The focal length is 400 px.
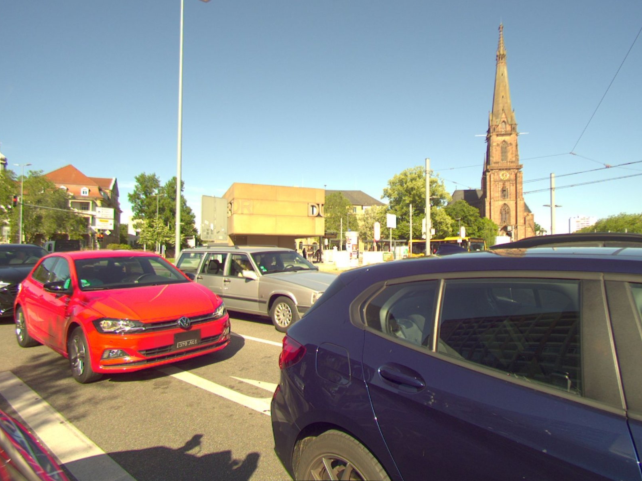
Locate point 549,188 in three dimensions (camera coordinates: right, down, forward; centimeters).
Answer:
(1718, -380, 2932)

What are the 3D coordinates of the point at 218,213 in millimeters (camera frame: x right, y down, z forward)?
(-3850, -996, 15376)

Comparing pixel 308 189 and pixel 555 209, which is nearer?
pixel 555 209

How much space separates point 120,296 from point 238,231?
33.8 m

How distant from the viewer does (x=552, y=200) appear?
95.9ft

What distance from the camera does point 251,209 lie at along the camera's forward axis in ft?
126

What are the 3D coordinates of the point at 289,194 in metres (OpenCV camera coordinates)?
(-3.11, -4.43, 39.78)

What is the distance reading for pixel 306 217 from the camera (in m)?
40.3

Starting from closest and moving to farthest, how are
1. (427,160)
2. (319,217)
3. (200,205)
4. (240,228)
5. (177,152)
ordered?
(200,205), (177,152), (427,160), (240,228), (319,217)

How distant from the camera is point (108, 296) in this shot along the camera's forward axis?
183 inches

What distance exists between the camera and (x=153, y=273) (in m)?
6.73

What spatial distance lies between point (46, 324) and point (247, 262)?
3633 millimetres

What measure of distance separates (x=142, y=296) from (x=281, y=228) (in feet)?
114

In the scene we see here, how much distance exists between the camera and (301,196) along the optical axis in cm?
4023

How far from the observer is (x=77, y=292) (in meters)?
4.78

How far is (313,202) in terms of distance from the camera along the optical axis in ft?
133

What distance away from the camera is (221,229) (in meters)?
15.5

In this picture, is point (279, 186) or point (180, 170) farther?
point (279, 186)

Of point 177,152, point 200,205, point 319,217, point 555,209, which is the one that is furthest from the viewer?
point 319,217

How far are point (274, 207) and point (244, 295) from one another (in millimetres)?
32349

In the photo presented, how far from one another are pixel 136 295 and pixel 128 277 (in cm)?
168

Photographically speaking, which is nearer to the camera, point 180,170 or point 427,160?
point 180,170

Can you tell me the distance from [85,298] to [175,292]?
3.10 ft
